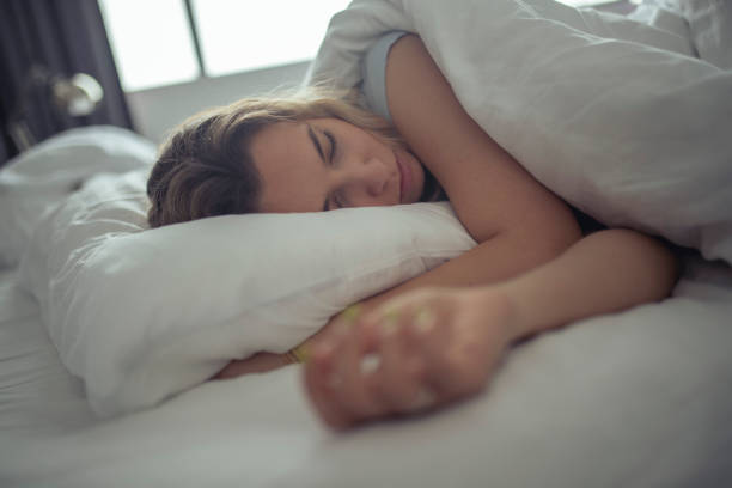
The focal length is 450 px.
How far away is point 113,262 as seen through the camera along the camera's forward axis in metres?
0.52

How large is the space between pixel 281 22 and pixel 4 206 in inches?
64.0

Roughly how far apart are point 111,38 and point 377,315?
2.58 metres

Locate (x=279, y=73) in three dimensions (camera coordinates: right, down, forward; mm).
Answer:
(-430, -845, 2232)

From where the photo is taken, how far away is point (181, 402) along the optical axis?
47cm

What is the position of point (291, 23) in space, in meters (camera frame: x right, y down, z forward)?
(-0.39, -1.15, 2.34)

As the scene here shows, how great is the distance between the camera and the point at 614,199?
491 millimetres

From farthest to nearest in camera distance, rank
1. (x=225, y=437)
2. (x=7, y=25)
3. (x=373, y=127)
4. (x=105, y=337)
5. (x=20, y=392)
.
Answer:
1. (x=7, y=25)
2. (x=373, y=127)
3. (x=20, y=392)
4. (x=105, y=337)
5. (x=225, y=437)

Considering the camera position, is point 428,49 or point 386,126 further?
point 386,126

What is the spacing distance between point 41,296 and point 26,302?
0.51 feet

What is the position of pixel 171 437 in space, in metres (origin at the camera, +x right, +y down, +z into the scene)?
(-0.18, 0.18, 0.41)

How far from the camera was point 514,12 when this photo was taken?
1.97 feet

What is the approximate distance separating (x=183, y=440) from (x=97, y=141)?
1325mm

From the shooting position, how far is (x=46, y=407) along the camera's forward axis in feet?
1.81

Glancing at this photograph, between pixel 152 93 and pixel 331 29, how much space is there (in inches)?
77.4

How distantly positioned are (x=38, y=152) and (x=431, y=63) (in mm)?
1296

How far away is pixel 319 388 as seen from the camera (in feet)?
1.01

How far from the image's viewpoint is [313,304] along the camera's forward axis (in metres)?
0.51

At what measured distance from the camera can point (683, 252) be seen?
556mm

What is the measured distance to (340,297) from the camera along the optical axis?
52 centimetres

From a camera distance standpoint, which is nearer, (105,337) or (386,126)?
(105,337)

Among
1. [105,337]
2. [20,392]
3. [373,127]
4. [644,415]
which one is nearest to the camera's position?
[644,415]

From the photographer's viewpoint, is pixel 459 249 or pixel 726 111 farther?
pixel 459 249
